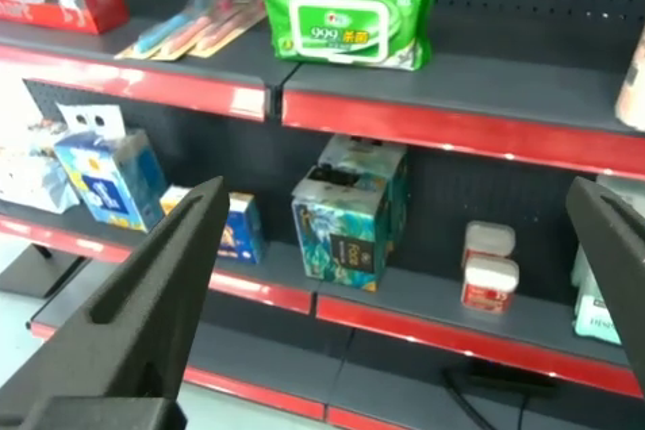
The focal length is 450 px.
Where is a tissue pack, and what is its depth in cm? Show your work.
Position in the image: (111, 164)
Opposite edges: (97, 134), (137, 228)
Span in pixels = √((137 − 97)² + (228 − 134)²) = 102 px
Real span ≈ 18.4 cm
Depth = focal length × real span ÷ span in pixels = 450 × 18.4 ÷ 102 = 81.2 cm
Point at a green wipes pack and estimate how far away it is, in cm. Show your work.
Position in the image: (348, 11)
Opposite edges: (268, 12), (426, 20)
Span in pixels = √((426 − 268)² + (20 − 12)²) = 158 px
Real span ≈ 18.5 cm
Depth = focal length × real span ÷ span in pixels = 450 × 18.5 ÷ 158 = 52.7 cm
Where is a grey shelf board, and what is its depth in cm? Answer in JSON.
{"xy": [246, 65], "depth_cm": 55.0}
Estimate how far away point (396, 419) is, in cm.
94.7
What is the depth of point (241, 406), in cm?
103.0
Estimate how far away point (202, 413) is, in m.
1.023
